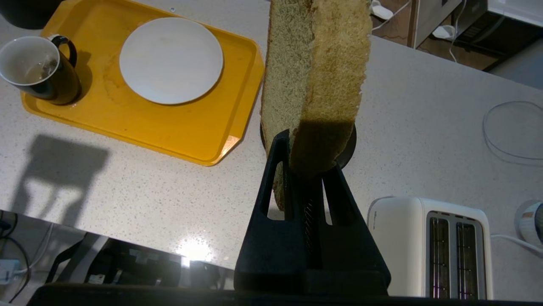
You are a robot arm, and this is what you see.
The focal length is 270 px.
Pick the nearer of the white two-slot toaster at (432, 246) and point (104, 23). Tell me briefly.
The white two-slot toaster at (432, 246), I think.
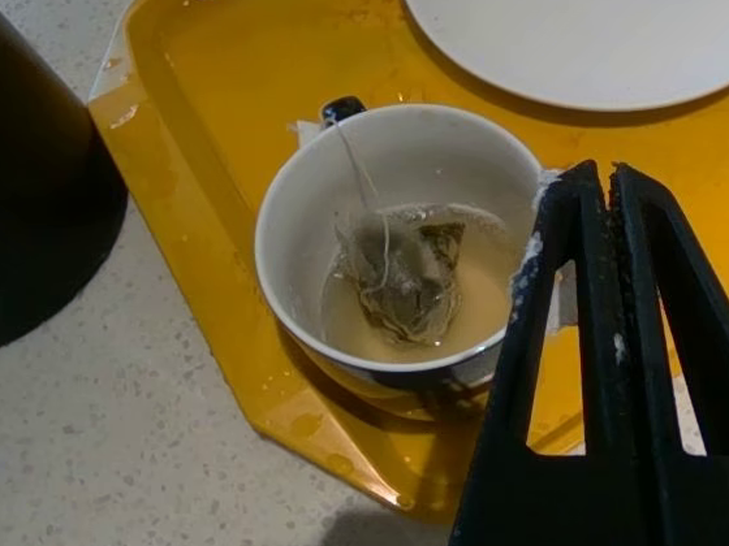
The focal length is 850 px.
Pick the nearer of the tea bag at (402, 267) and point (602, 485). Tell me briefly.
Point (602, 485), I think.
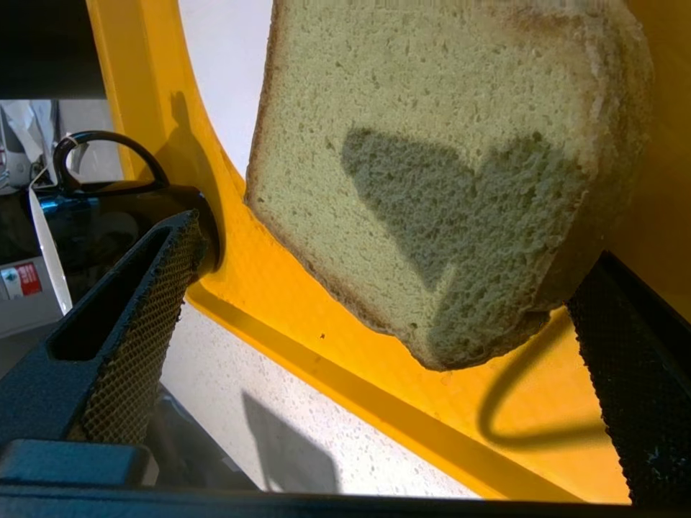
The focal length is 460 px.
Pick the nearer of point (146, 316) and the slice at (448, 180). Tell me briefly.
Point (146, 316), I think.
